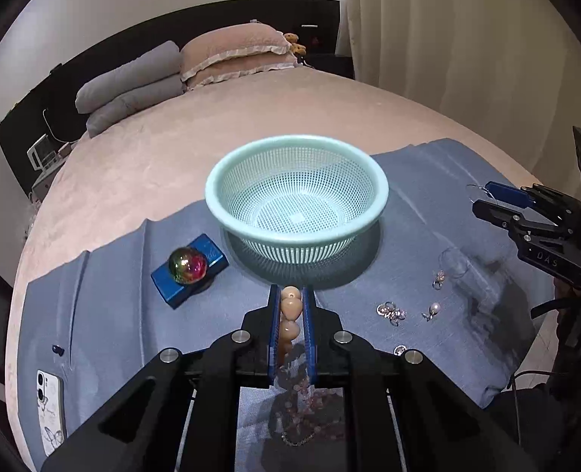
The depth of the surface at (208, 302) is 9.6 inches.
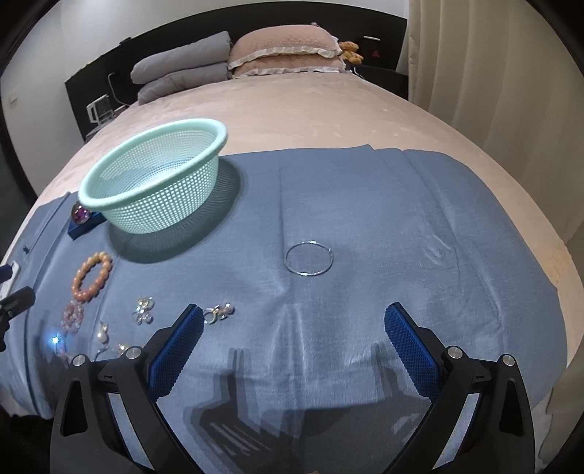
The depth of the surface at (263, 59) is 39.2 inches.
